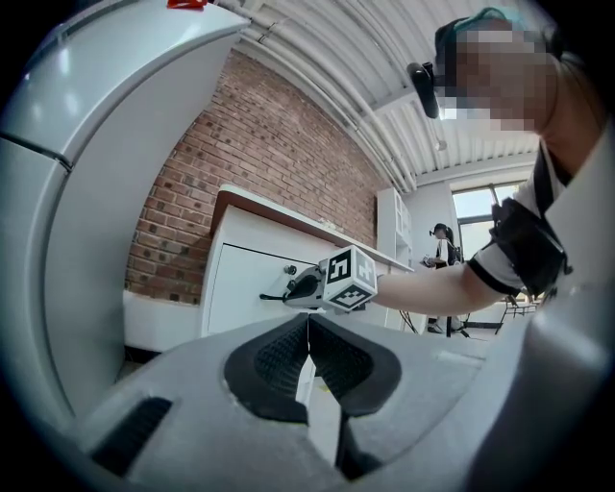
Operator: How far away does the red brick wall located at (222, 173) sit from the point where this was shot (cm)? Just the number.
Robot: 74
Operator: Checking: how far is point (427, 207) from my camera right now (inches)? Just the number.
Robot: 93
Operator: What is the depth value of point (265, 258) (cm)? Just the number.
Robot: 32
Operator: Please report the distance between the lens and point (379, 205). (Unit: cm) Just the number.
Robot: 189
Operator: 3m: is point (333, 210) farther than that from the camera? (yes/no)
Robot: no
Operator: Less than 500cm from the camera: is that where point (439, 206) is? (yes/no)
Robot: yes
